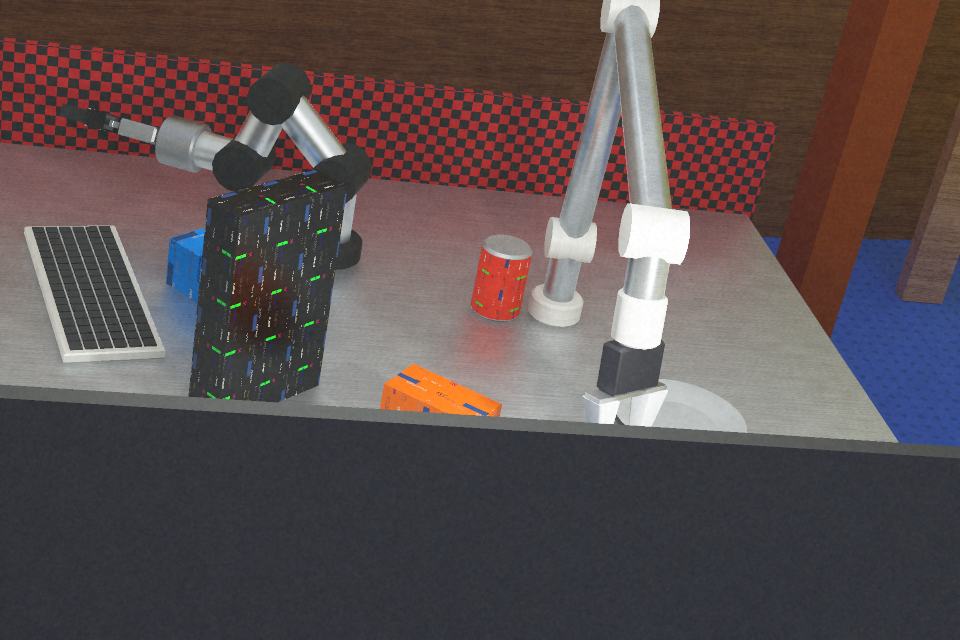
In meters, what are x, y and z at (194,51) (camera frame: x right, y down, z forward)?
(-0.762, -0.717, 4.137)

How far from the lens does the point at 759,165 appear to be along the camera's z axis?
274.0cm

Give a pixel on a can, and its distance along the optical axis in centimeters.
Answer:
(501, 278), 223.5 centimeters

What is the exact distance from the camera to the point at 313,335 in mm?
1978

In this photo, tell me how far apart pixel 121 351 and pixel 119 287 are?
0.164 metres

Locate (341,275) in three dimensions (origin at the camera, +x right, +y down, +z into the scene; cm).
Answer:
(-20.7, -6.7, 231.5)

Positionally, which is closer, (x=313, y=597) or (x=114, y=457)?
(x=114, y=457)

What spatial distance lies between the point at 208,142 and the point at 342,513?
41.97 inches

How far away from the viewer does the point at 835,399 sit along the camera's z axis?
7.368ft

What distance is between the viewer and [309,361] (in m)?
1.996

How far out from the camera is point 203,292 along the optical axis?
1853 millimetres

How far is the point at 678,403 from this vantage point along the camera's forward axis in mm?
2150

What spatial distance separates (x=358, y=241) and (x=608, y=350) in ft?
2.329

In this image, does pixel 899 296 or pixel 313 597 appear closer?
pixel 313 597

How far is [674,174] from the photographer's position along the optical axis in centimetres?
272.3

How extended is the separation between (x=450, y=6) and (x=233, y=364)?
2592 mm

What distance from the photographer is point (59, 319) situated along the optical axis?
6.697 ft

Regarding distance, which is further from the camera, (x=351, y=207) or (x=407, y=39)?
(x=407, y=39)
